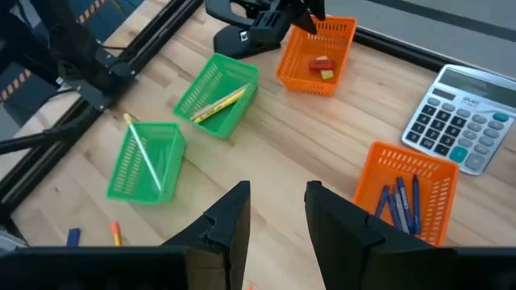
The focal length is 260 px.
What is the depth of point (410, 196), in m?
0.40
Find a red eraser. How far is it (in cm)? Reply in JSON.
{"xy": [318, 64], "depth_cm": 50.9}
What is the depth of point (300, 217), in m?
0.42
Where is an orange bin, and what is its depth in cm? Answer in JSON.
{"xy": [309, 47], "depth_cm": 54.2}
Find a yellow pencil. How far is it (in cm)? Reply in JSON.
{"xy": [235, 97], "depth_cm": 51.6}
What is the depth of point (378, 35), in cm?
50.0
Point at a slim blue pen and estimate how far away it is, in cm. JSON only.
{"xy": [414, 178], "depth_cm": 40.1}
